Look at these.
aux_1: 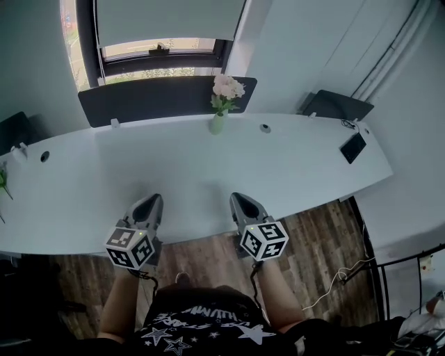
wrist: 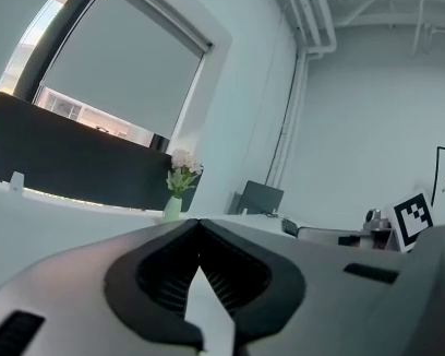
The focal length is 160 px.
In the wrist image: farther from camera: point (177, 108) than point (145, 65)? Yes.
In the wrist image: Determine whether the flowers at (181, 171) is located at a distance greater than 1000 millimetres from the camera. No.
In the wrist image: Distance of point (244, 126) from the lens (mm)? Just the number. 1059
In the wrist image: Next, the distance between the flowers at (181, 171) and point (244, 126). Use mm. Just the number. 672
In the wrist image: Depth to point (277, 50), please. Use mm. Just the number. 1172
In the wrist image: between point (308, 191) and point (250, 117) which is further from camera point (308, 191)
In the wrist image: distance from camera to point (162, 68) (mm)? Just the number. 682
